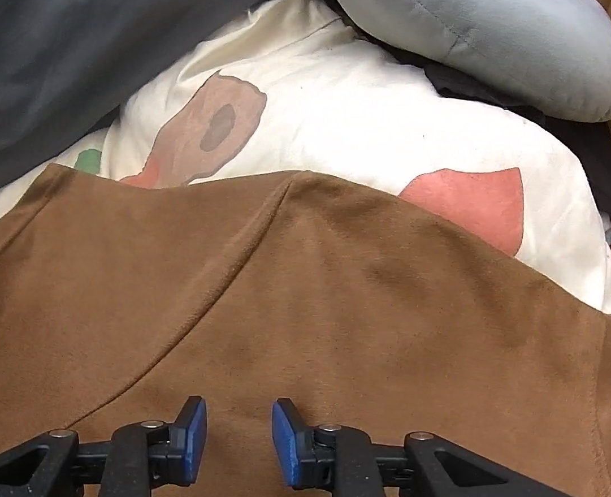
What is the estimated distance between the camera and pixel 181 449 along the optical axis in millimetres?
81

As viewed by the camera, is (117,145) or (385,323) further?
(117,145)

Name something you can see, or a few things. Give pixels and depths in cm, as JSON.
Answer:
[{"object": "pale grey padded cushion", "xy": [477, 8], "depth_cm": 20.7}, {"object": "garment", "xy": [307, 308], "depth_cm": 18.8}, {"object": "cream printed quilt", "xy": [364, 111], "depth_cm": 23.1}]

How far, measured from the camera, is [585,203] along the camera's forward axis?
0.206m

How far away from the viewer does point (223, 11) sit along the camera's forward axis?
278 mm

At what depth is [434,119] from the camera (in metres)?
0.222

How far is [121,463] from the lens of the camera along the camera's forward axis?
65 millimetres

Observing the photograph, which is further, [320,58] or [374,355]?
[320,58]

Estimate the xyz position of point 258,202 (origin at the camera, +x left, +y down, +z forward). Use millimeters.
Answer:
(23, -23, 208)

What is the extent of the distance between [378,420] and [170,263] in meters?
0.120

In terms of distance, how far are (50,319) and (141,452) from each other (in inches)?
5.81

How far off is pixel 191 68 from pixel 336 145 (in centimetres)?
13.7

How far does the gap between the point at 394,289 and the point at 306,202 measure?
6.0 centimetres

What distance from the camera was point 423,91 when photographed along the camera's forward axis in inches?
9.31

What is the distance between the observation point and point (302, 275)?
0.641ft

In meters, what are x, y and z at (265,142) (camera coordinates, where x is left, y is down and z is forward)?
(0.021, -0.062, 0.236)

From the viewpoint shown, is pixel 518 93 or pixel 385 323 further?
pixel 518 93

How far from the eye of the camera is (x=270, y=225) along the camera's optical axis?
0.674 ft
